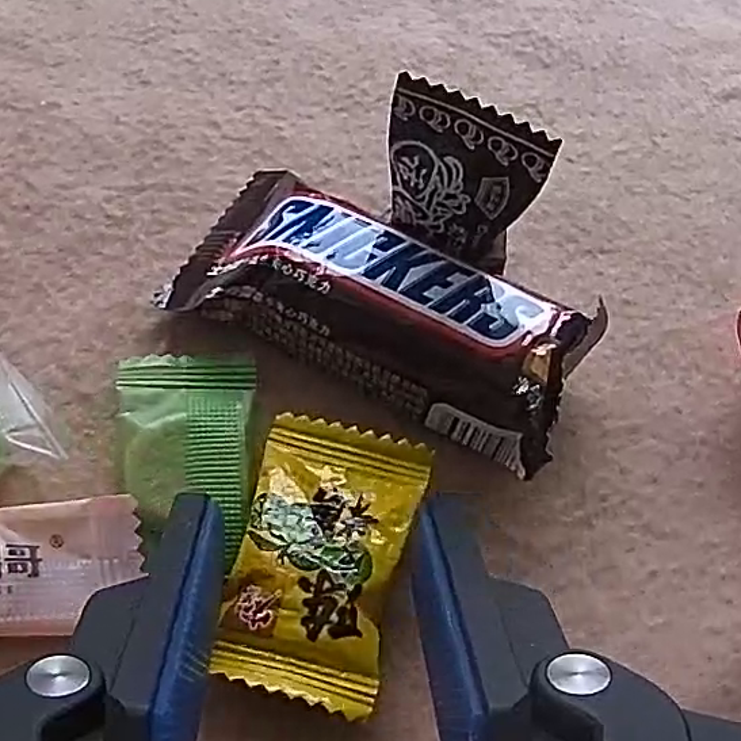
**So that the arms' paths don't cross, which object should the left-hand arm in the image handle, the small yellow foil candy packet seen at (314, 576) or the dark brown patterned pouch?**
The small yellow foil candy packet.

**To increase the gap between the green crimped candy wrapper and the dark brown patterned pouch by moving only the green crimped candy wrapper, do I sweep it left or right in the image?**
Left.

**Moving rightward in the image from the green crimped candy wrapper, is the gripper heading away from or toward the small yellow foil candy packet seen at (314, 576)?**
Toward.

